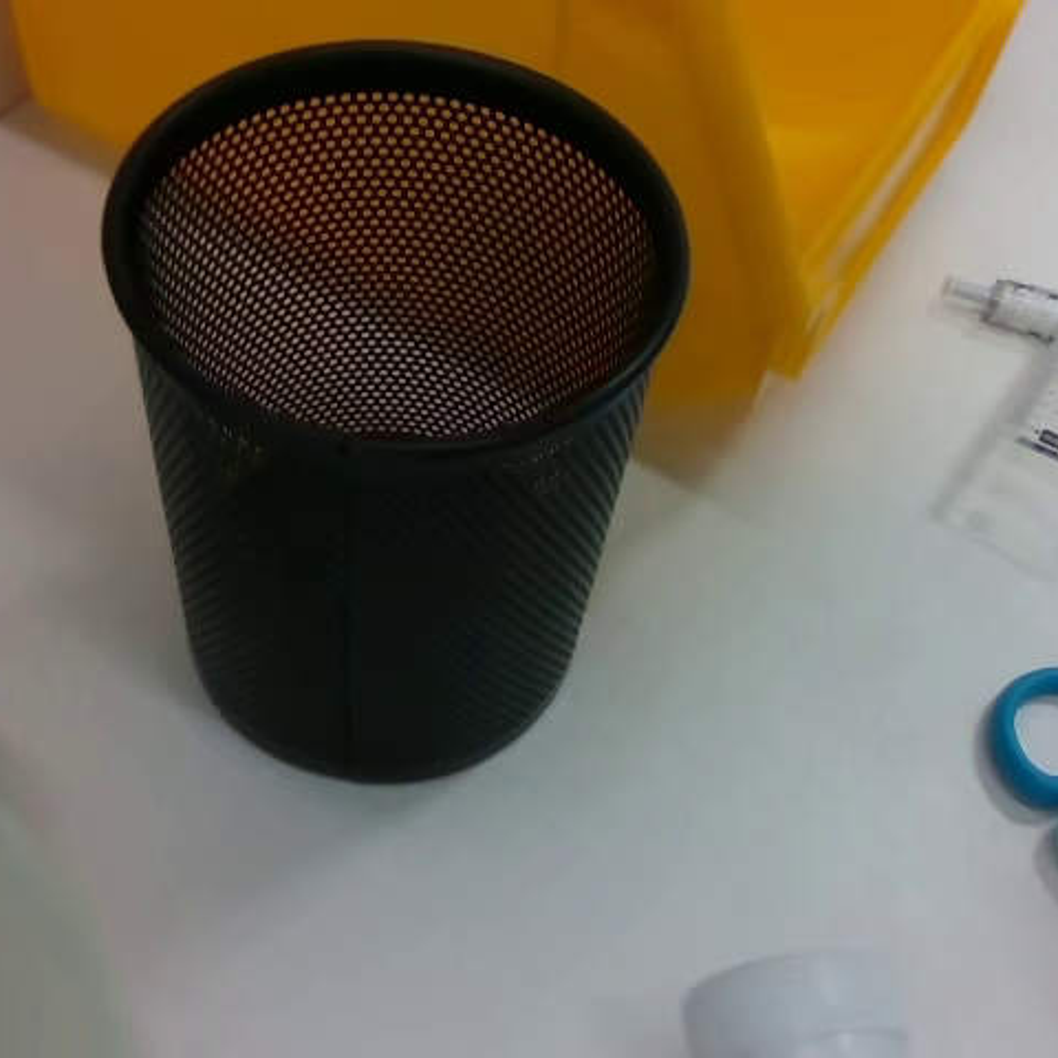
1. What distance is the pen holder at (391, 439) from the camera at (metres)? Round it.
~0.17 m
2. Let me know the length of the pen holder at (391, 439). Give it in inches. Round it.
~5 in
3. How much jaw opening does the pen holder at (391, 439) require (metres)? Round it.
~0.08 m
